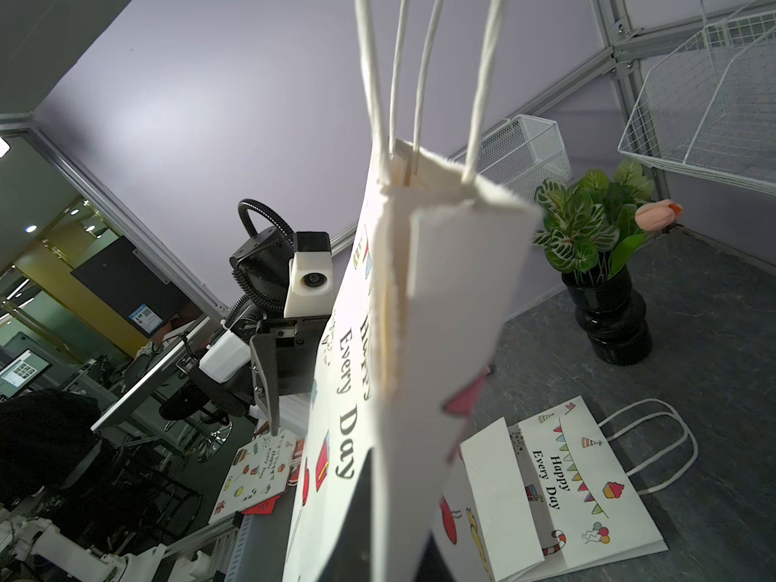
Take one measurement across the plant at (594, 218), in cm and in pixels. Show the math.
Actual size ≈ 15.1 cm
Edges: (583, 176), (610, 278)
Size in the image = √((610 − 583)² + (278 − 176)²) = 106 px
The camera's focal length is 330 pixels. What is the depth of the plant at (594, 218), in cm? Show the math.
Distance = focal length × actual size / size in the image = 330 × 15.1 / 106 = 47.0 cm
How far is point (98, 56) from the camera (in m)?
0.610
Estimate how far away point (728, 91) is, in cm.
46.1
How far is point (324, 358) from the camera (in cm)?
16.9
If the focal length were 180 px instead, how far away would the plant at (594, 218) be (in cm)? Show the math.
Distance = focal length × actual size / size in the image = 180 × 15.1 / 106 = 25.6 cm
